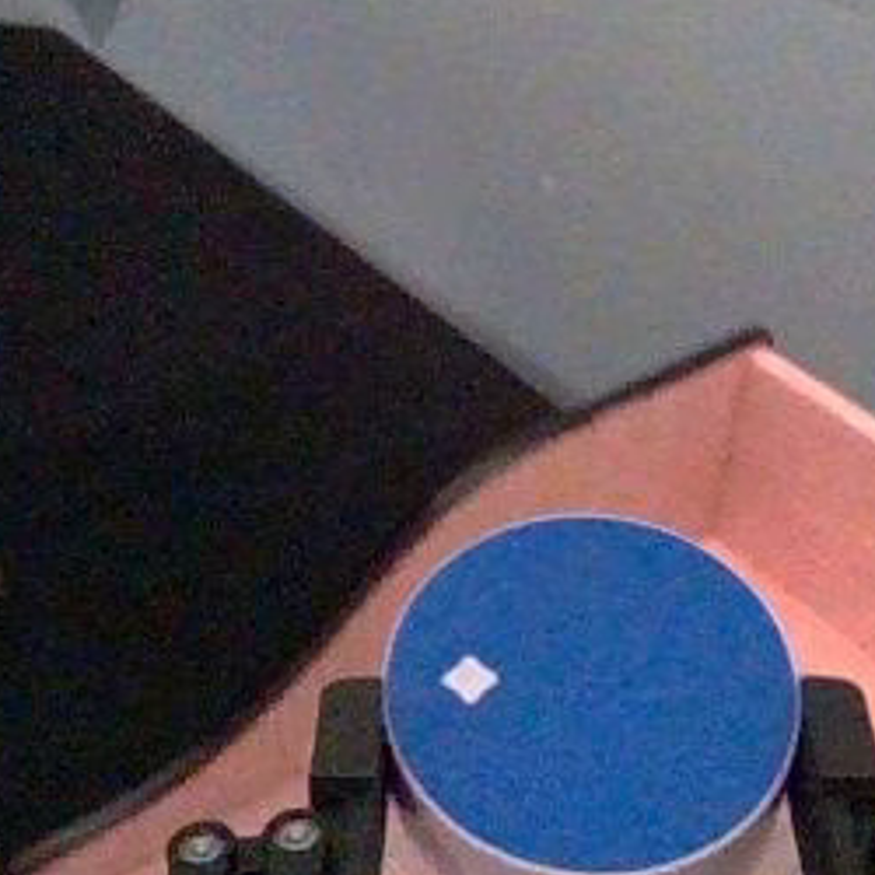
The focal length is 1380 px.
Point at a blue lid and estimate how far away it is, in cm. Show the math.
Position in the image: (593, 698)
Edge pixels: (386, 696), (796, 696)
Size in pixels = 796 − 386 = 410 px
Actual size ≈ 4.5 cm
Distance from the camera = focal length × actual size / size in pixels = 1380 × 4.5 / 410 = 15.1 cm
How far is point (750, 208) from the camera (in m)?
0.413
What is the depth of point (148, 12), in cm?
67.2
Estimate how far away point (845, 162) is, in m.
0.382
